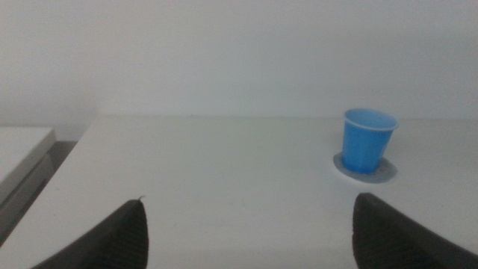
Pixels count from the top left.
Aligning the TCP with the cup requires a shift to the right.
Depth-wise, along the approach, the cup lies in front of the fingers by 33.7 cm.
